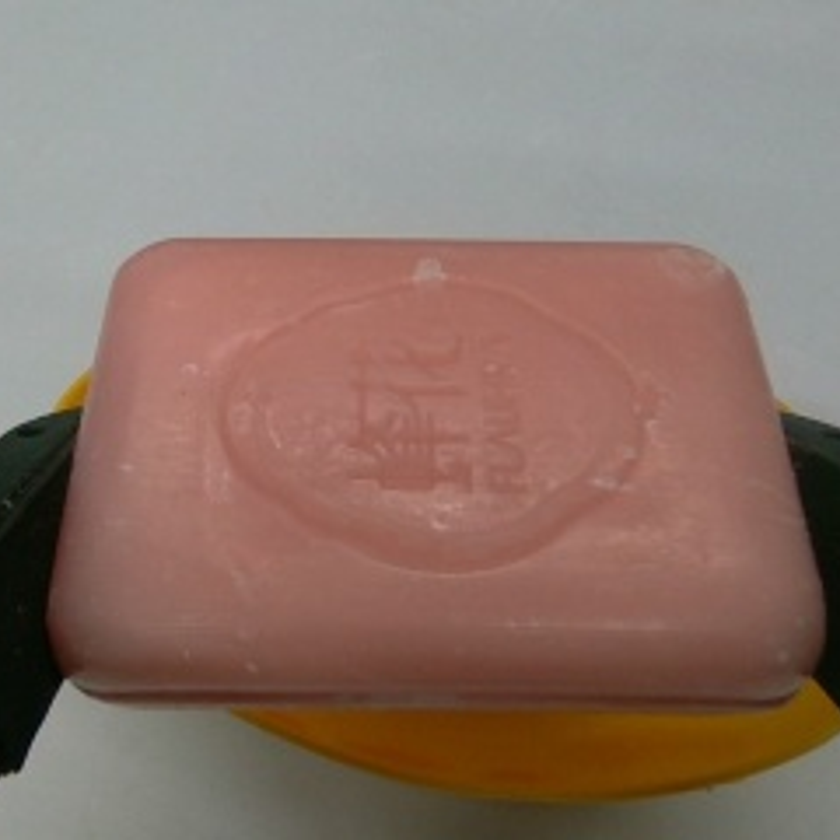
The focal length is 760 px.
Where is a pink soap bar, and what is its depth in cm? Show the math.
Location: (432, 491)
Edge pixels: (75, 474), (789, 474)
Size in the image = 789 - 75 = 714 px
Physical size: about 7.4 cm
Depth = focal length * physical size / size in the image = 760 * 7.4 / 714 = 7.9 cm
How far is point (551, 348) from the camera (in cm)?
8.2
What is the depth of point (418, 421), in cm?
7.8
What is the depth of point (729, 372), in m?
0.08
